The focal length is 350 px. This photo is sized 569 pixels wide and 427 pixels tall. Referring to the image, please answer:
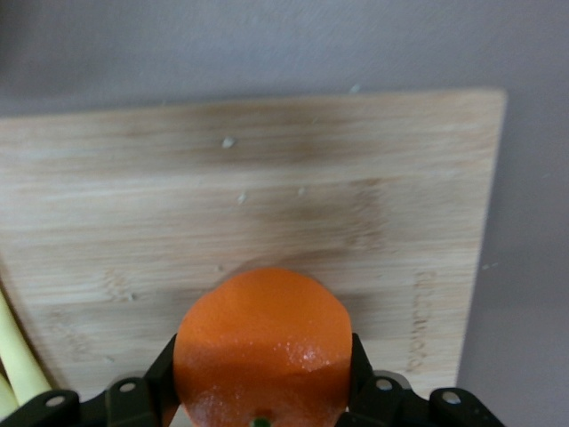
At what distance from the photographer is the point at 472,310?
0.196 metres

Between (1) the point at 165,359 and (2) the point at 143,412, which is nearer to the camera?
(2) the point at 143,412

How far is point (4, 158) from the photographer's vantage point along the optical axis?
143 millimetres

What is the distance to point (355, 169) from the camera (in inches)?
5.86

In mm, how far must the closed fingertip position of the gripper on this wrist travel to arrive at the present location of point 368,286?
58

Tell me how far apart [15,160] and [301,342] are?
139 millimetres

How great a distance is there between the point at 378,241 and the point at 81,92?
147mm

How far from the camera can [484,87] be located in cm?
15.0

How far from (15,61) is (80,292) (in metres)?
0.105

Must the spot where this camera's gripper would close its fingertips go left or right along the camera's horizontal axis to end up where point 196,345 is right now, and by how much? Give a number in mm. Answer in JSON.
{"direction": "left", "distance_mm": 23}

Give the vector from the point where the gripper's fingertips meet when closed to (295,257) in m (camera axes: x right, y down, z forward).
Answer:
(0.014, -0.043, 0.000)

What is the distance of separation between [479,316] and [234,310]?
14.9cm

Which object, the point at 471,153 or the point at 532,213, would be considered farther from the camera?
the point at 532,213

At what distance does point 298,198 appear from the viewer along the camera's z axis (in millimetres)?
153

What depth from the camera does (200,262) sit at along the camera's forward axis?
0.540 ft

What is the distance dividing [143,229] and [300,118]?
8.6 cm

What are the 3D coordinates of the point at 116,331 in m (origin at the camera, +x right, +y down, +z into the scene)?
(-0.089, 0.060, 0.179)

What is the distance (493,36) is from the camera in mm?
142

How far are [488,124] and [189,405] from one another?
162 millimetres

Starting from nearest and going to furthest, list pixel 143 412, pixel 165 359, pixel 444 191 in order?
pixel 143 412, pixel 165 359, pixel 444 191

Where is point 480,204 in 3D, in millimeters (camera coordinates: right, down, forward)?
(89, -6, 157)

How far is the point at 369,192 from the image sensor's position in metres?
0.153

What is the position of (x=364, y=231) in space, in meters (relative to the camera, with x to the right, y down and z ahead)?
(0.036, 0.007, 0.160)

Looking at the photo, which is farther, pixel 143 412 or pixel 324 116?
pixel 324 116

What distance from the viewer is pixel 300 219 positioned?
15.7 centimetres

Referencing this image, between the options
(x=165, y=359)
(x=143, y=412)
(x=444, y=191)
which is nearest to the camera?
(x=143, y=412)

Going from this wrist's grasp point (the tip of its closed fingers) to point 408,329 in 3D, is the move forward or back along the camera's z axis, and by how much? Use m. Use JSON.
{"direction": "forward", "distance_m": 0.019}
